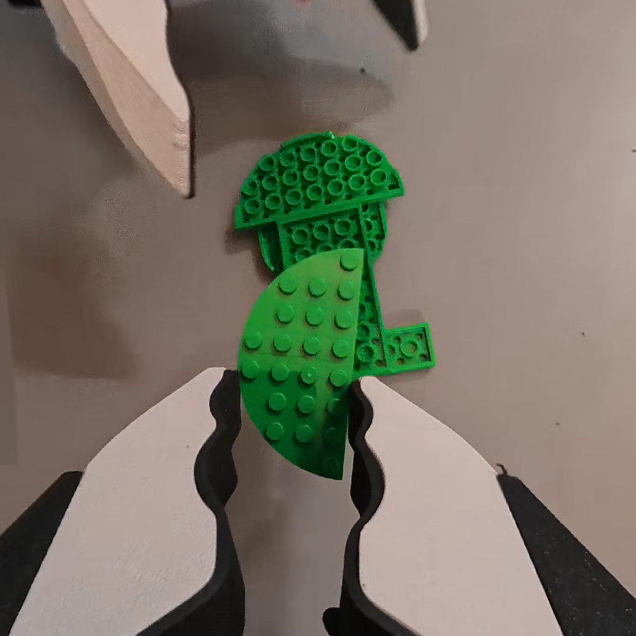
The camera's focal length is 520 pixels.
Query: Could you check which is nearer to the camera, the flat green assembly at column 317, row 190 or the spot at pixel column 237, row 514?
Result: The spot at pixel column 237, row 514
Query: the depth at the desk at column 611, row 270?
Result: ~19.5 centimetres
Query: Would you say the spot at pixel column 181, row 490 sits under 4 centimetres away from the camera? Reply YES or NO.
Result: NO
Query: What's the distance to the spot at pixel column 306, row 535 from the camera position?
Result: ~17.6 centimetres
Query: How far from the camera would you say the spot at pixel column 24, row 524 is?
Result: ~7.4 centimetres
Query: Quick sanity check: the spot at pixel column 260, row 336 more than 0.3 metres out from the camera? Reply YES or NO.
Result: NO
